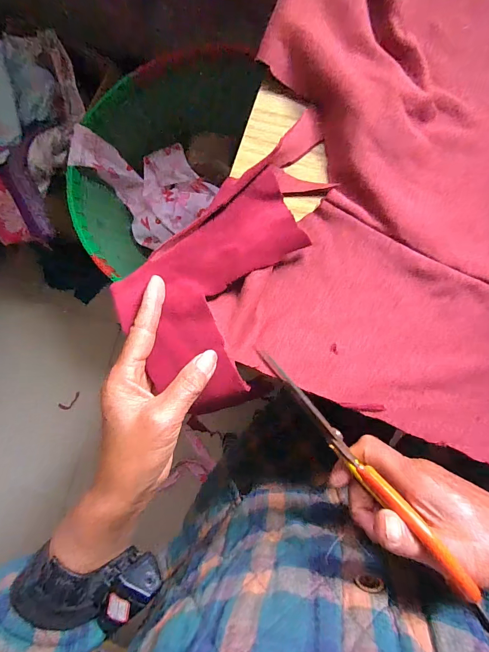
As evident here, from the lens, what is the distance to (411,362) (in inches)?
11.15

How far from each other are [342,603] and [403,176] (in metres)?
0.32

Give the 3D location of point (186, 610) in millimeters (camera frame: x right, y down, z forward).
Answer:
(-38, 185, 201)

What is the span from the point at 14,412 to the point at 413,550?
178.8 centimetres

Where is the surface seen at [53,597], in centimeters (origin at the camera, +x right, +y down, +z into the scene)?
(-14.6, 20.9, 23.8)

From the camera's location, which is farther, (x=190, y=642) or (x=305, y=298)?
(x=305, y=298)

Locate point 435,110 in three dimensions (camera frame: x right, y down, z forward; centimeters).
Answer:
(16.2, -17.9, 30.8)

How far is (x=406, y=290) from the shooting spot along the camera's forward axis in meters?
0.29

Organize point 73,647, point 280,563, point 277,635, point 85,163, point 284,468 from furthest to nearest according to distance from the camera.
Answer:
point 85,163 > point 284,468 > point 73,647 > point 280,563 > point 277,635

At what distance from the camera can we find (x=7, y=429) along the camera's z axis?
4.911 feet

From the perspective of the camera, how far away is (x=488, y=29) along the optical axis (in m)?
0.32

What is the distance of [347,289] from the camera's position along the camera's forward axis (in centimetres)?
29.4

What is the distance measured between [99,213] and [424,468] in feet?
2.46

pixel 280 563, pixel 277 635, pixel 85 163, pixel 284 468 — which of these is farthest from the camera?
pixel 85 163

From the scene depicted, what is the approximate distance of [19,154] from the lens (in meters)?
0.74

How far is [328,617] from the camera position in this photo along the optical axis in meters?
0.18

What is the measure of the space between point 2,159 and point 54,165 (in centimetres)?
9.8

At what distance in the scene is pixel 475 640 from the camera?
0.611 ft

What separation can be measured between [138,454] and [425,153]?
334mm

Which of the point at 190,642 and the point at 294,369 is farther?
the point at 294,369

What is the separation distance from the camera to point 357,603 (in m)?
0.19

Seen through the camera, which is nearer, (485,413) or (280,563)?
(280,563)

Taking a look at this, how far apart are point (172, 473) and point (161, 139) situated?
34.32 inches
